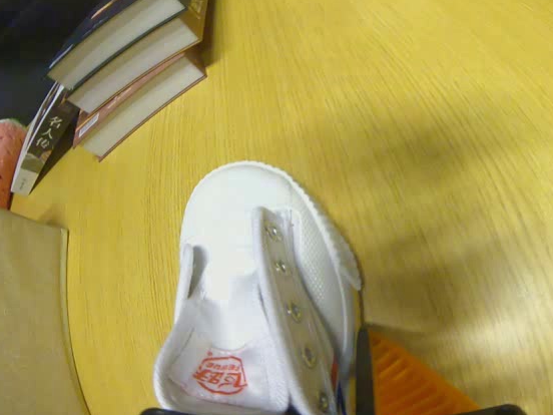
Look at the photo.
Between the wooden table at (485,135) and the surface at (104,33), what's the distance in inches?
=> 12.6 inches
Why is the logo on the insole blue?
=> The logo on the insole is actually red, not blue.
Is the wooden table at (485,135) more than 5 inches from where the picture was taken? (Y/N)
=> Y
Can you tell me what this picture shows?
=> A white shoe sits on a yellowish wooden table, with a stack of books and a tan object on the left and part of an orange item near the bottom edge.
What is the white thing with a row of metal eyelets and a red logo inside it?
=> It is a white canvas shoe without laces.
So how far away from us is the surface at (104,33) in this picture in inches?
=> 8.9 inches
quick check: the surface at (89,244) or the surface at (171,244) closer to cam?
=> the surface at (171,244)
